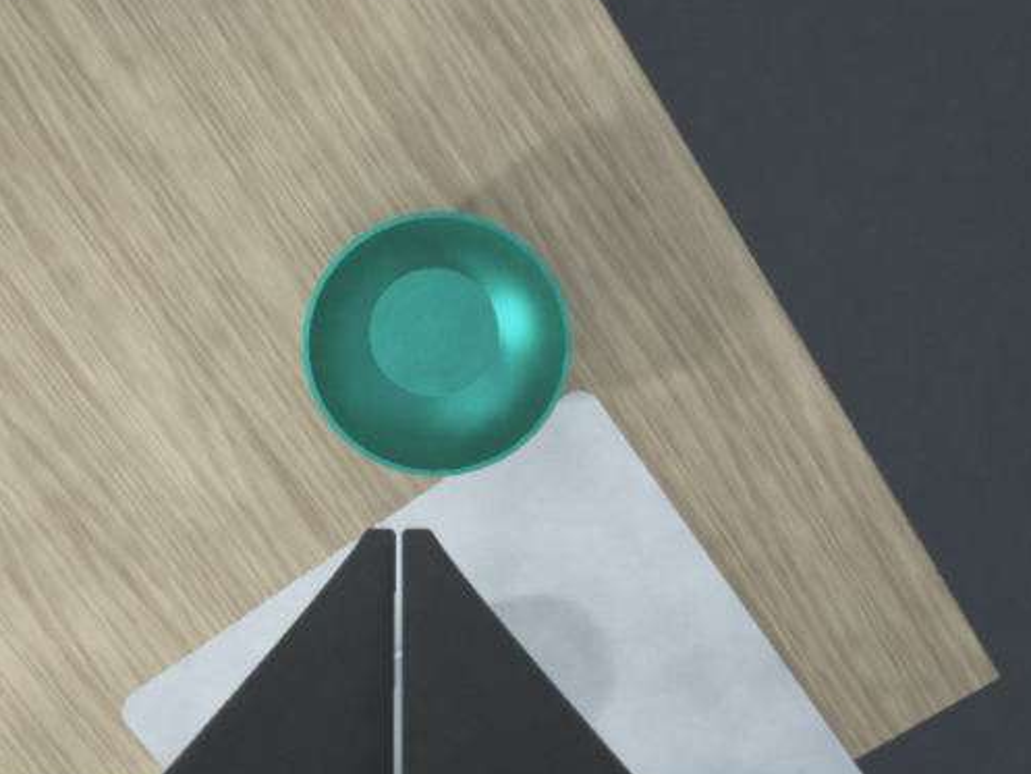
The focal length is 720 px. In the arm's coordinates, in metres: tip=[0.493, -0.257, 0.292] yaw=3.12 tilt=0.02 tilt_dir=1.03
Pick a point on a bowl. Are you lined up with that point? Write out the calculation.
Bowl: pixel (436, 343)
Spot straight below the gripper: (404, 329)
Gap right in the picture ≈ 0.016 m
Gap up in the picture ≈ -0.007 m
Picture right, in the arm's axes = (cos(yaw), sin(yaw)) = (cos(3.12), sin(3.12)) = (-1.000, 0.022)
Picture up, in the arm's axes = (-sin(yaw), cos(yaw)) = (-0.022, -1.000)
Move = gap right · picture right + gap up · picture up = 0.016 · (-1.000, 0.022) + (-0.007) · (-0.022, -1.000) = (-0.016, 0.007) m
Target = tip + move = (0.493, -0.257) + (-0.016, 0.007) = (0.477, -0.250) m
Distance to move = √((-0.016)² + 0.007²) = 0.017 m
Lined up (within 0.02 m)? 0.017 < 0.02, so yes
